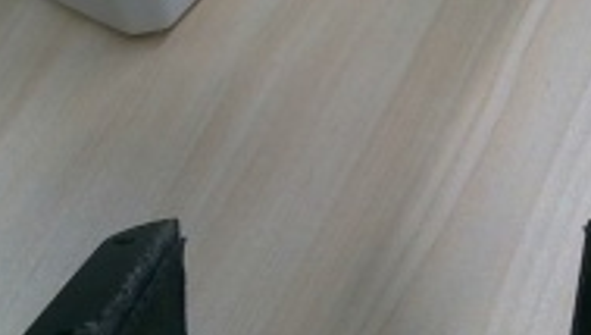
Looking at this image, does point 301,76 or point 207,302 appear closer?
point 207,302

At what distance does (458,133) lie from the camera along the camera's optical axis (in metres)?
0.180

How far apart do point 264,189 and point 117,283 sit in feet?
0.310

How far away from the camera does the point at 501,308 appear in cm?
16.5

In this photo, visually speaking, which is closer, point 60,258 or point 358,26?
point 60,258

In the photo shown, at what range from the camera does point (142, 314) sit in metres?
0.081

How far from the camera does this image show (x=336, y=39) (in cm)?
18.9

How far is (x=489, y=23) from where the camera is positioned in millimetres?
191

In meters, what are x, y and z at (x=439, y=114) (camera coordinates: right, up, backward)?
(0.038, 0.014, -0.182)

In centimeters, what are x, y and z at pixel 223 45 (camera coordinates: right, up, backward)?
(-1.9, 3.3, -18.8)

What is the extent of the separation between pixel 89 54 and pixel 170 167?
1.54 inches

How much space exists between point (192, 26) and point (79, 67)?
0.032m

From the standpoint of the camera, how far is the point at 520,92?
7.25 inches

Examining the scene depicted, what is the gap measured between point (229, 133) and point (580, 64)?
98 mm

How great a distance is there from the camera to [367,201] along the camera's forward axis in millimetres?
173

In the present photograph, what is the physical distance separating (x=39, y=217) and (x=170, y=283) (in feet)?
0.298

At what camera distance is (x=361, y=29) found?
190 mm

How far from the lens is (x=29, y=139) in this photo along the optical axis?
17.8 cm

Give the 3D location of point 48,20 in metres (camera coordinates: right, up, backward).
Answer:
(-0.067, 0.039, -0.190)

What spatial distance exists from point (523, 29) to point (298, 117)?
0.068 metres
